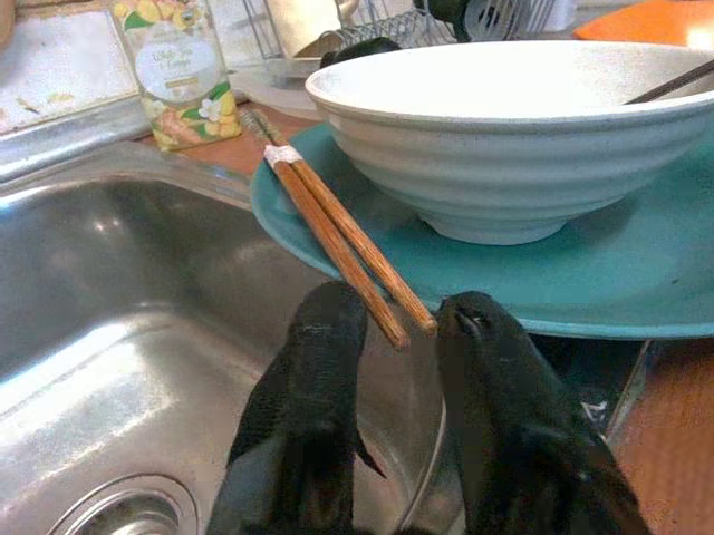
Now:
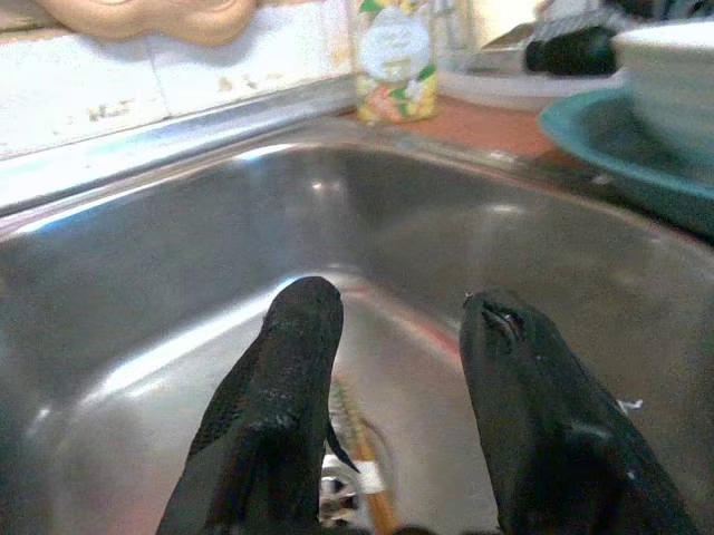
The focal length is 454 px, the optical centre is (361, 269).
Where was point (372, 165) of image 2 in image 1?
[158, 199]
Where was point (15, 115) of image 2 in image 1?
out of view
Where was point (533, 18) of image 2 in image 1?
[339, 24]
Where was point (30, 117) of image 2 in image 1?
out of view
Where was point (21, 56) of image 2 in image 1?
out of view
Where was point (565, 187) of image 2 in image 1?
hidden
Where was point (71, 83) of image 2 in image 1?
out of view
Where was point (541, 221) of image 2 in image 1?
hidden
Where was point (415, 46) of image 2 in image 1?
[200, 63]
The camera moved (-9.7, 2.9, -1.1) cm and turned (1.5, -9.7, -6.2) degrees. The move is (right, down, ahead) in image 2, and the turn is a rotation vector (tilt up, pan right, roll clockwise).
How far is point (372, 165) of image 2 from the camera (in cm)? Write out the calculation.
Match in image 1: (158, 199)
Lens distortion: small
Corrected for the turn = (158, 199) rotated by (-1.5, 9.7, 6.2) degrees = (252, 199)
Shift in x = 252 - 372 = -120 px
Pixels from centre = 252 - 361 = -109 px
Depth = (focal length × move right - pixels from centre × move ahead) / shift = (454 × (-9.7) - (-109) × (-1.1)) / (-120) = (-4403.8 - 119.9) / (-120) = -4523.7 / (-120) = 37.7 cm
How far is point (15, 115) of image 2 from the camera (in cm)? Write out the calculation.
Match in image 1: out of view, so can't triangulate
Depth by eye ≈ 36.2 cm
